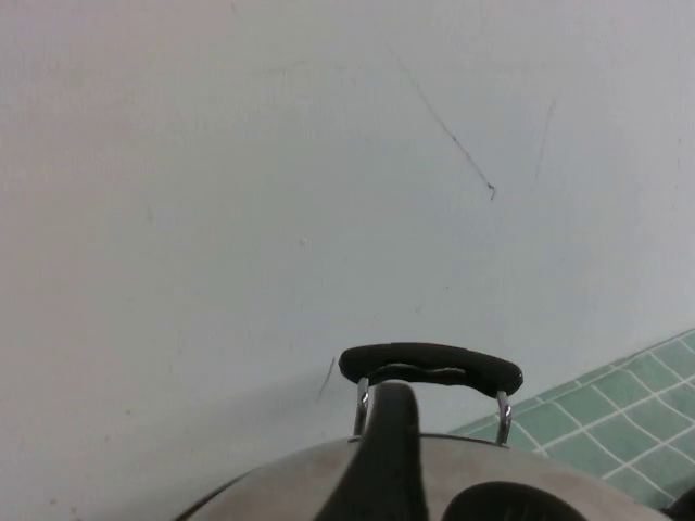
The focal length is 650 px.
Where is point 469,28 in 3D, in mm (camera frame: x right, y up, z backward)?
(67, 128, -350)

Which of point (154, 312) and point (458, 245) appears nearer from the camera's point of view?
point (154, 312)

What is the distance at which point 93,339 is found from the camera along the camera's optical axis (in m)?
0.32

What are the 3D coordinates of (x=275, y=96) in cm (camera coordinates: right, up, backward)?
(-3.2, 8.1, -30.8)

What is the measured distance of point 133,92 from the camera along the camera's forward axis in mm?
274

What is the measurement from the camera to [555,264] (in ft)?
1.60

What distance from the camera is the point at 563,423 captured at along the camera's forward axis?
539 millimetres

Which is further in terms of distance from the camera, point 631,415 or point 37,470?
point 631,415

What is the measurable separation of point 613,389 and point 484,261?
23.2cm

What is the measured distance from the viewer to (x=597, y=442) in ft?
1.71

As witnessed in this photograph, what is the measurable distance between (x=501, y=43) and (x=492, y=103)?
0.109 feet

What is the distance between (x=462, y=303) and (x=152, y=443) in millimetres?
218

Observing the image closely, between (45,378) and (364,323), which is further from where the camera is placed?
(364,323)

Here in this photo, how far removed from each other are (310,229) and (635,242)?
308mm

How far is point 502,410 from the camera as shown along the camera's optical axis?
0.31 m

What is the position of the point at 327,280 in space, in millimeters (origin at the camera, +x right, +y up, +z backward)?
(-9, -7, -376)

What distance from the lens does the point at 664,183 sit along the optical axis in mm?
510

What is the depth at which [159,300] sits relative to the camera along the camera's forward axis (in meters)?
0.33

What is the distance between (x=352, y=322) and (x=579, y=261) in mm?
205

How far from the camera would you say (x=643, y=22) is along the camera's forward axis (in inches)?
16.58

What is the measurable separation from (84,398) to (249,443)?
0.362 ft

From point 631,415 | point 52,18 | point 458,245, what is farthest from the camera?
point 631,415

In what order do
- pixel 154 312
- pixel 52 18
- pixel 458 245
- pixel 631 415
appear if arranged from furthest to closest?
pixel 631 415 > pixel 458 245 > pixel 154 312 > pixel 52 18
